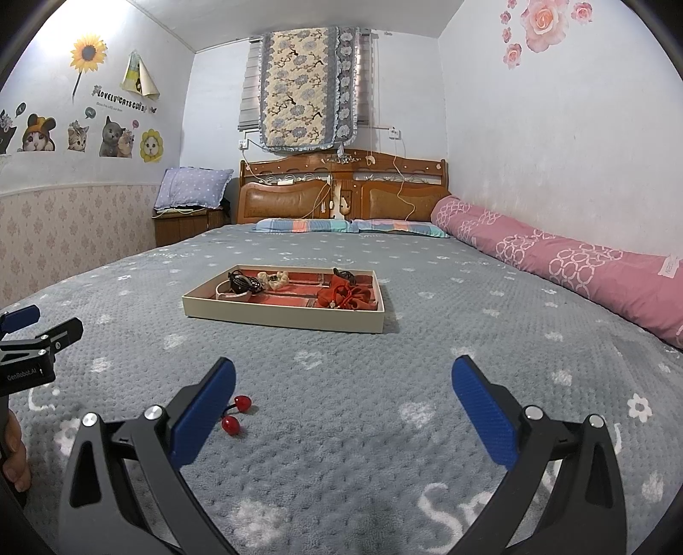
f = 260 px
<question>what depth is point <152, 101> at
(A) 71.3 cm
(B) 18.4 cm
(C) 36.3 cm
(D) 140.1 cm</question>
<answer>(D)</answer>
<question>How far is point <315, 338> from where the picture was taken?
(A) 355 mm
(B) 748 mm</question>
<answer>(A)</answer>
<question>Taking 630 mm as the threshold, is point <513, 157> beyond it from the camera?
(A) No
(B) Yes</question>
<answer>(B)</answer>
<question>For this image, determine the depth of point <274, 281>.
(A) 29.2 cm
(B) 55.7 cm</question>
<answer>(B)</answer>
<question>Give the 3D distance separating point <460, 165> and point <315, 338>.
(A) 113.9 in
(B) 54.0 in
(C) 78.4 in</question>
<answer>(C)</answer>
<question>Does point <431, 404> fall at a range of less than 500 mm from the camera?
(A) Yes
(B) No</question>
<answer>(A)</answer>
